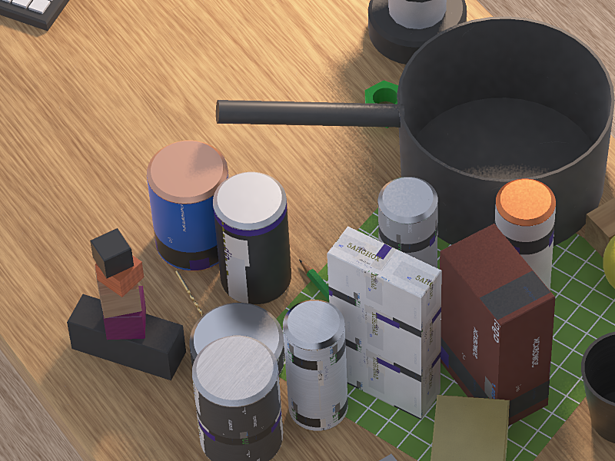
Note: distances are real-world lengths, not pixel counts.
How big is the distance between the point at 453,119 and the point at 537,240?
0.845 ft

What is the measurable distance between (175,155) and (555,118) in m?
0.392

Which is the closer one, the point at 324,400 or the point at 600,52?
the point at 324,400

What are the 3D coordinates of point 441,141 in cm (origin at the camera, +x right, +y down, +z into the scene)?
(12.9, -8.6, 252.6)

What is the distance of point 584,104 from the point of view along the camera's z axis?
2.500m

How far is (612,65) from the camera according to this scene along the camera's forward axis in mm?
3645

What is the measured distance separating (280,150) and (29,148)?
0.244 meters

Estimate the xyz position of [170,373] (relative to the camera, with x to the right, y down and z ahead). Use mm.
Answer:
(-124, 129, 2362)

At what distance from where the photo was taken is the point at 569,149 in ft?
8.252

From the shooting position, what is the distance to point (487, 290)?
221.7 centimetres

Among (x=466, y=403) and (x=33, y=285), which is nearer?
(x=466, y=403)

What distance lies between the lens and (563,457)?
2308mm

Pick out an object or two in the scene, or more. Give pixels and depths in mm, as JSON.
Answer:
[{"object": "cube", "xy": [111, 253], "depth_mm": 2259}, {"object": "can", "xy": [237, 400], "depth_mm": 2224}]

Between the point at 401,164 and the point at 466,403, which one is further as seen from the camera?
the point at 401,164

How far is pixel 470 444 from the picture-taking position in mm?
2251

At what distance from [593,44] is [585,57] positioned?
48.31 inches

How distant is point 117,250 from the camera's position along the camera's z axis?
2.260 metres

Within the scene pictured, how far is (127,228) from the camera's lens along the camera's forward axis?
248.0 centimetres
